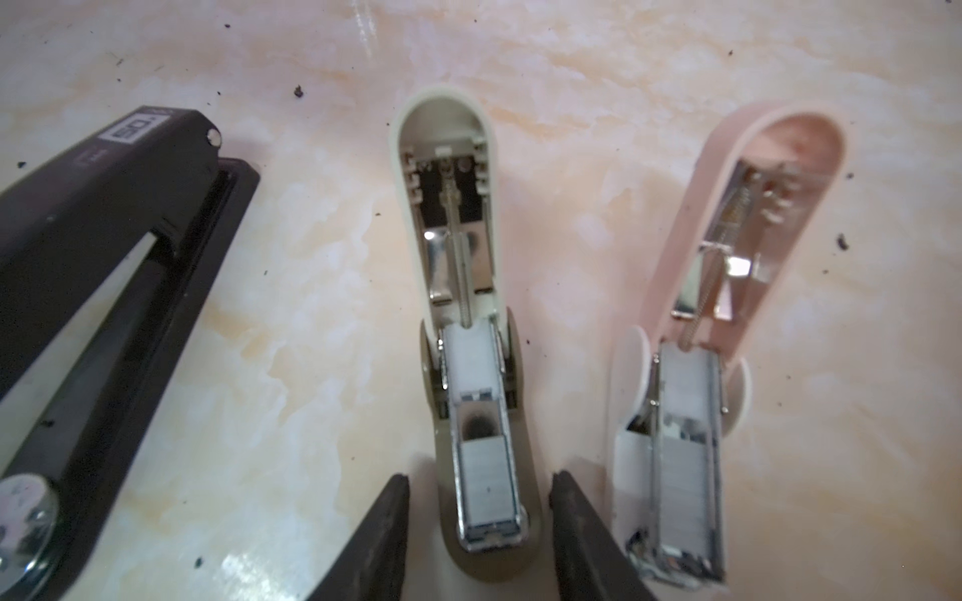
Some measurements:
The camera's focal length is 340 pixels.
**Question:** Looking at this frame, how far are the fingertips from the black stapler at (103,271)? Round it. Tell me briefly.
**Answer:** That's about 0.13 m.

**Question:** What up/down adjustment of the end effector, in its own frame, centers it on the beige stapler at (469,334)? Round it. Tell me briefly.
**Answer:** Shift 0.04 m up.

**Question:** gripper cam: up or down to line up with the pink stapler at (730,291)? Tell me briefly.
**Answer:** Move the hand up.

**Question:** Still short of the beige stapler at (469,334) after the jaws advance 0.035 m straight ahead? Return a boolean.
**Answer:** false

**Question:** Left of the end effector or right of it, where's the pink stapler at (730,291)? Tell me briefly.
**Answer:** Right for the pink stapler at (730,291).

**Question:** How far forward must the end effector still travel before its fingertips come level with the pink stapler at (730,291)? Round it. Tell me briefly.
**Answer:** Something like 0.01 m.

